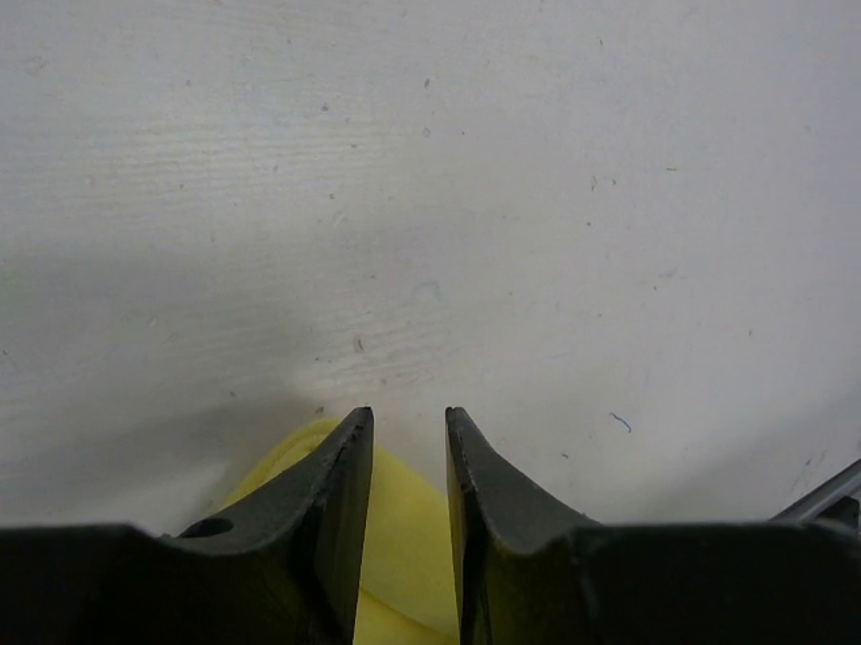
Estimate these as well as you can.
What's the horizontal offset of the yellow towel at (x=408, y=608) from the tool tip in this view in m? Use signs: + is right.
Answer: -0.004
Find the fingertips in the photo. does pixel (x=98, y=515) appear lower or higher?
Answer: lower
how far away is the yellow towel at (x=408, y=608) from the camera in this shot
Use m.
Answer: 0.208
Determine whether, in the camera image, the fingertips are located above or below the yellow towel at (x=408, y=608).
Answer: above
